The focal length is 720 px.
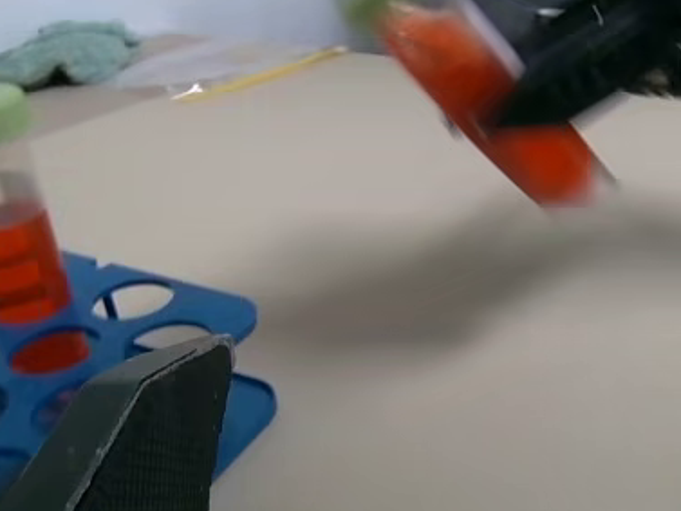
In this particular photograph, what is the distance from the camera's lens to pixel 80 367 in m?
0.220

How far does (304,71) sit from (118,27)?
22.5 centimetres

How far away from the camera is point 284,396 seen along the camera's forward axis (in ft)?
0.899

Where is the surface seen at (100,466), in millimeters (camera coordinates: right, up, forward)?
(-22, -19, 66)

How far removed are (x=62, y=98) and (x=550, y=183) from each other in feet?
1.831

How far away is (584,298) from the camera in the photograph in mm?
317

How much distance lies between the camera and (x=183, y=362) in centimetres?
8.8

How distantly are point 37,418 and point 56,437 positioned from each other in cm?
14.8

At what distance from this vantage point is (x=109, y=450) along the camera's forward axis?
0.067m

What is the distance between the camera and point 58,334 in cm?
24.4

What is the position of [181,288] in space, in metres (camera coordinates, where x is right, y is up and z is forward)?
(-0.056, -0.012, 0.262)

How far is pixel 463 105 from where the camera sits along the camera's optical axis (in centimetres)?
24.0

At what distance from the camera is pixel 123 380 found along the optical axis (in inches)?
3.13

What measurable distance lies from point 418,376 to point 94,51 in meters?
0.610

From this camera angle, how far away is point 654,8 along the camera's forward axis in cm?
23.1

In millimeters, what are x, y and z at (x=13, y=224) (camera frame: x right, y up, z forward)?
(-102, 9, 236)
